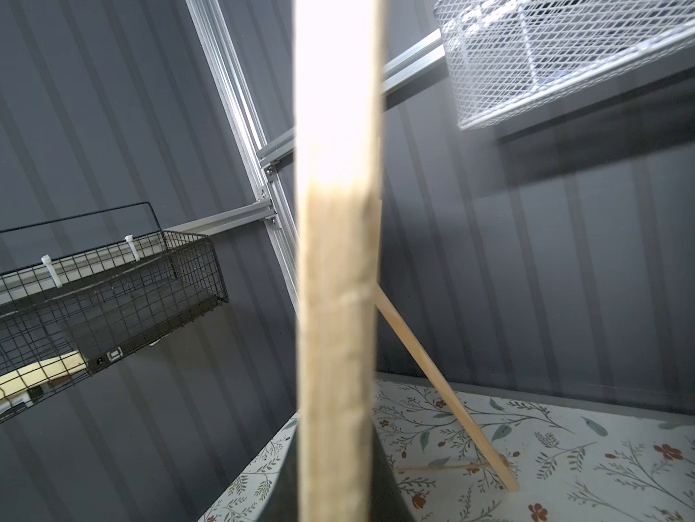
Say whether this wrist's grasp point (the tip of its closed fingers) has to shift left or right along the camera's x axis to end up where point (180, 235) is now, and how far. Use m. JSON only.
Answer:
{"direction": "left", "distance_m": 0.270}

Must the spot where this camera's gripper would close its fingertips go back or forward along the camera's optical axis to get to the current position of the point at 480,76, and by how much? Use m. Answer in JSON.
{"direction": "forward", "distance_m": 0.173}

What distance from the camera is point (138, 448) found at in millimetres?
411

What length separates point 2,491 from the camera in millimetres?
315

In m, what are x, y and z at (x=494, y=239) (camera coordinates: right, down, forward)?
(0.201, -0.029, 0.407)

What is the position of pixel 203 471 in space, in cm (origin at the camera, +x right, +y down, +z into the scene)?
(-23.5, 31.7, 47.0)

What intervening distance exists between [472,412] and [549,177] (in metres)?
0.316

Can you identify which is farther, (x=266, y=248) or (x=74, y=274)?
(x=266, y=248)

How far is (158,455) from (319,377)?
1.734 ft

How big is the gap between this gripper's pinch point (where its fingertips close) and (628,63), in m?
0.287

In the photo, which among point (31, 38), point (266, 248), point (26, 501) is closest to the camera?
point (26, 501)

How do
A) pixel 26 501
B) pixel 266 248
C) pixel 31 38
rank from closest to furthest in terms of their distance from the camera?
pixel 26 501
pixel 31 38
pixel 266 248

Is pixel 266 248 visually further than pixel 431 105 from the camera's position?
Yes

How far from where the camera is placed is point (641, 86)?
0.287 m

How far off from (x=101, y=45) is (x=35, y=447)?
51.8cm

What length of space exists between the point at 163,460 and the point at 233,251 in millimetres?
323

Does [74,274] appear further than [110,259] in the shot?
No

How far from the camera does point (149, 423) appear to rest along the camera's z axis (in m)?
0.423

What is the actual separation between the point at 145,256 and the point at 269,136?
1.033 feet

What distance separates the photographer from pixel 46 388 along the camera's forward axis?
9.76 inches

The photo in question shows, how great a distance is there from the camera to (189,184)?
0.504 meters

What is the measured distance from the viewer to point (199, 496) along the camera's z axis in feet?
1.514

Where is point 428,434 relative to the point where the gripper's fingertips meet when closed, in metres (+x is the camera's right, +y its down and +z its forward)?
(0.117, 0.182, 0.330)

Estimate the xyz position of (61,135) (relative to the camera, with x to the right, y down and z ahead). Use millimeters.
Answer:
(-389, -159, 380)

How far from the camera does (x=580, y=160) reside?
0.329 m

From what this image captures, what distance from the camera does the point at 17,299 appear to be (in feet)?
1.080

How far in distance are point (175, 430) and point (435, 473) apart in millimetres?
384
